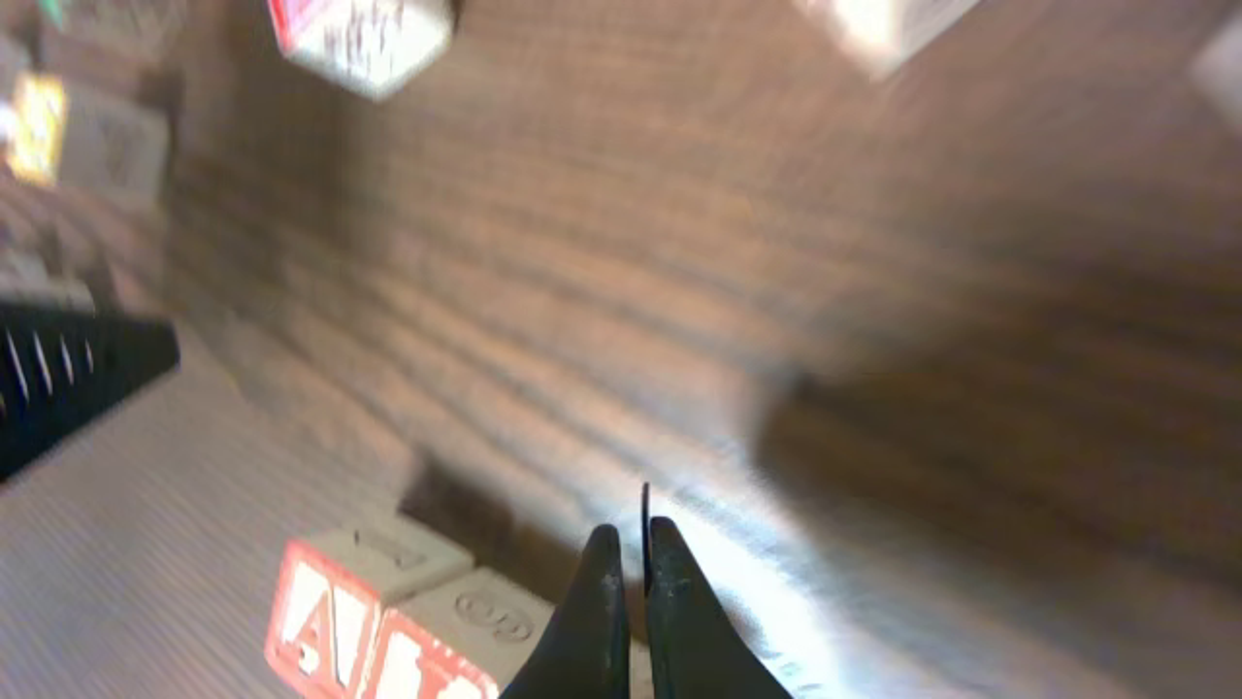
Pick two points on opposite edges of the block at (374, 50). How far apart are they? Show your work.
True size ≈ 3.8 cm
Opposite edges: (282, 50), (443, 50)
Apparent size = 443 − 282 = 161 px
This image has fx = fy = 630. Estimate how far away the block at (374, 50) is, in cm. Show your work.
Depth = focal length × true size ÷ apparent size = 630 × 3.8 ÷ 161 = 14.9 cm
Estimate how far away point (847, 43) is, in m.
0.118
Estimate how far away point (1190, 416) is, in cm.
9.3
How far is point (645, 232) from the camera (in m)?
0.135
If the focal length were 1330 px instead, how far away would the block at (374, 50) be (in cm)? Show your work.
Depth = focal length × true size ÷ apparent size = 1330 × 3.8 ÷ 161 = 31.4 cm
